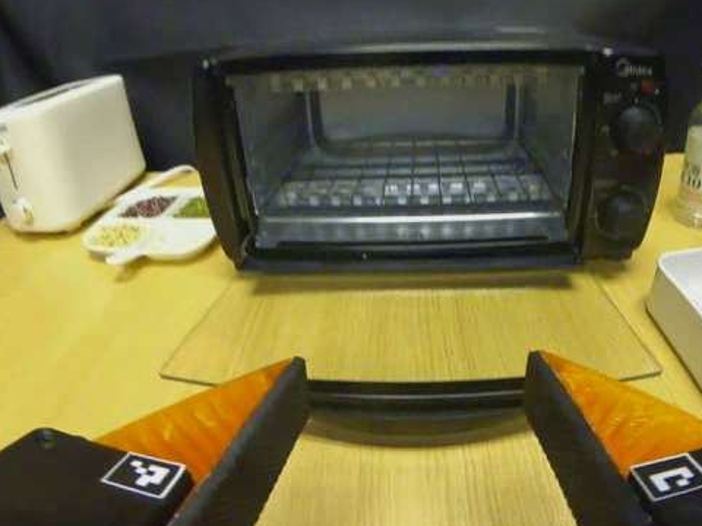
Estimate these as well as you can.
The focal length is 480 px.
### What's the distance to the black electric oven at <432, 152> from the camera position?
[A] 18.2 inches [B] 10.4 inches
A

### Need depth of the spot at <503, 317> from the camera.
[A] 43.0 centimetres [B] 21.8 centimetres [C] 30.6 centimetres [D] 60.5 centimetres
C

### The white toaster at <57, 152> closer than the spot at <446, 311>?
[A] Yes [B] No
B

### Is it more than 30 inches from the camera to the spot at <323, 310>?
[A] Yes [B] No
B

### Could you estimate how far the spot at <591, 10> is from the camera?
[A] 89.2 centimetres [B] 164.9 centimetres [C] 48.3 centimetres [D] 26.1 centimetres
C

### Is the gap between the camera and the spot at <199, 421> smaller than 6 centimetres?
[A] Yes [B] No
B

